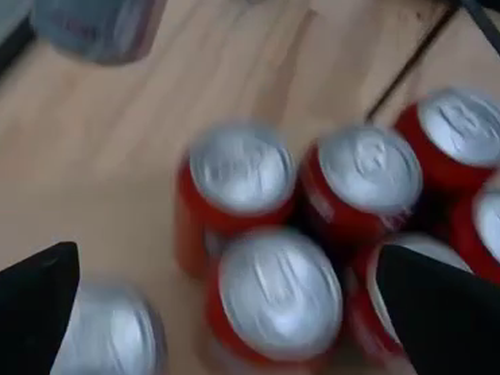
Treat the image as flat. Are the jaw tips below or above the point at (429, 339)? The jaw tips appear above the point at (429, 339) in the image.
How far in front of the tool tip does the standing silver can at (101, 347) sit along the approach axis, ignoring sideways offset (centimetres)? Roughly 4.8 cm ahead of the tips.
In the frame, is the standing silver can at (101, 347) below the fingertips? Yes.
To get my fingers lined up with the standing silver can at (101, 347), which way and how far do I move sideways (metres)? 0.047 m to the left to line up with the standing silver can at (101, 347).
